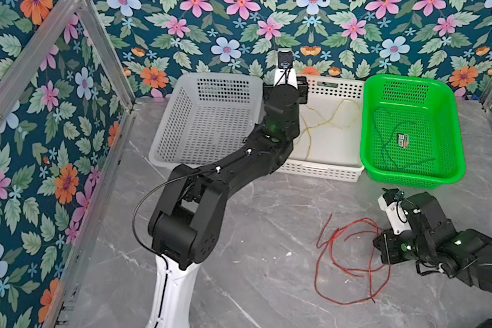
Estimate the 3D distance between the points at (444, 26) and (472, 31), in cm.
8.9
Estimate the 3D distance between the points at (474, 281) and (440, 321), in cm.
28.8
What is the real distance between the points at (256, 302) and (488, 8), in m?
0.958
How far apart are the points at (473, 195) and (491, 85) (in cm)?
40.3
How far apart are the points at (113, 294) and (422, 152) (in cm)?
87.8
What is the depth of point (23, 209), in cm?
80.3
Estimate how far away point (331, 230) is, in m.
0.943
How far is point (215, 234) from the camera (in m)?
0.579
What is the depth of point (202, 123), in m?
1.150
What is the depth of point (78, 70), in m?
0.996
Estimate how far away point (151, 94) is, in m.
1.251
